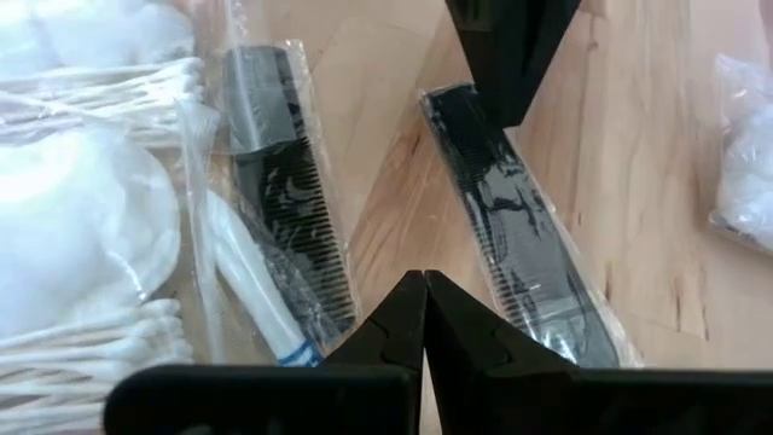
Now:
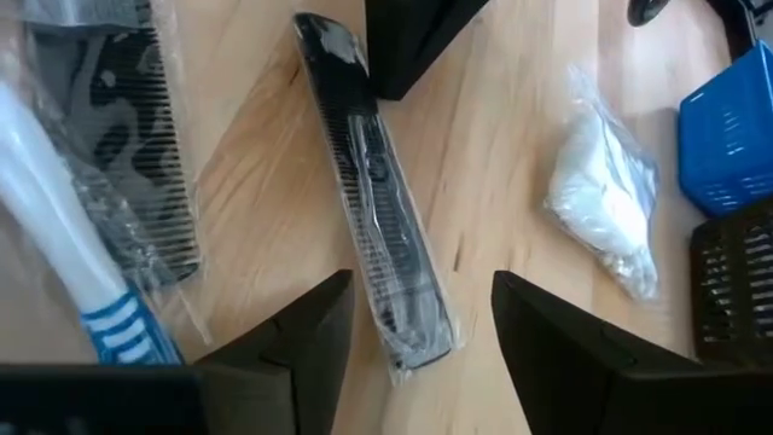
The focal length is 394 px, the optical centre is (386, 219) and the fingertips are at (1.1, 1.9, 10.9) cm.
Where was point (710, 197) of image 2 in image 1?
out of view
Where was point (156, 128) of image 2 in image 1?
[314, 211]
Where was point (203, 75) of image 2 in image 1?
[344, 161]
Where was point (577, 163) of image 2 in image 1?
[752, 165]
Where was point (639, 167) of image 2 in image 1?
out of view
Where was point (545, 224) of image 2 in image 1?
[719, 242]
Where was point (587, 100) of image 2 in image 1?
[753, 91]
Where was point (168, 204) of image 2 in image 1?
[328, 269]
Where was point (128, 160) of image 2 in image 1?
[298, 239]
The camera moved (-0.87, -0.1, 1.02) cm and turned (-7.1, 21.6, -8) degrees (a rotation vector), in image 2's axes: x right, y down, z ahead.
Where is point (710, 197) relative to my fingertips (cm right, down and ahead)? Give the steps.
Same point in image 1: out of view, so can't triangulate
Estimated depth ≈ 26.1 cm
Right of the camera ≈ 21.7 cm
Down from the camera ≈ -1.5 cm
From the fingertips = (right, down, depth) - fingertips = (21.7, -1.5, 26.1) - (1.1, 1.9, 10.9) = (20.6, -3.4, 15.2) cm
Between the fingers? no
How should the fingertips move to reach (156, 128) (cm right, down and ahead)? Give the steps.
Same point in image 1: (314, 211)
Lens distortion: small, but the shift is too small to rely on once the turn is undone
Estimated depth ≈ 10.8 cm
Right of the camera = (x - centre x) · depth / focal length = (156 - 386) · 10.8 / 394 = -6.3 cm
Down from the camera = (y - centre y) · depth / focal length = (128 - 219) · 10.8 / 394 = -2.5 cm
From the fingertips = (right, down, depth) - fingertips = (-6.3, -2.5, 10.8) - (1.1, 1.9, 10.9) = (-7.4, -4.4, -0.1) cm
Between the fingers? no
